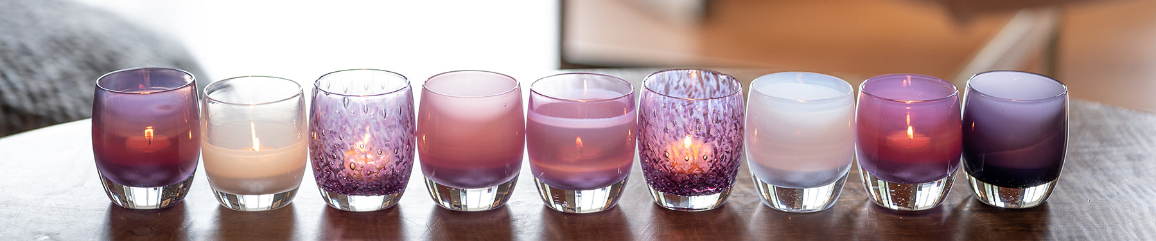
Exceeds 3cm in width: the mottled purple glass candle holder at (362, 137)?
yes
What distance is the magenta glass candle holder at (690, 137) from the camera at? In centimetres, please. Roughly is fine.
99cm
Width across the magenta glass candle holder at (690, 137), please. In centimetres, please. Roughly is fine.
7cm
please estimate depth for the mottled purple glass candle holder at (362, 137)
In centimetres, please. Roughly is fine.
98cm
